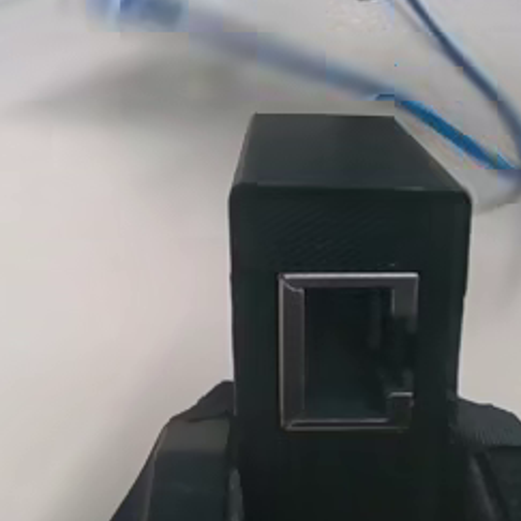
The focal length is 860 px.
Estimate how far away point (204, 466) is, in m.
0.078
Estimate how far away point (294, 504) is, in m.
0.078
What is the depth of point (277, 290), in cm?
7.6
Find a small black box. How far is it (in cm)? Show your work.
Position in the image: (348, 254)
Edges: (234, 424), (449, 424)
Apparent size = 449 - 234 = 215 px
Real size: about 1.9 cm
Distance = focal length * real size / apparent size = 860 * 1.9 / 215 = 7.6 cm
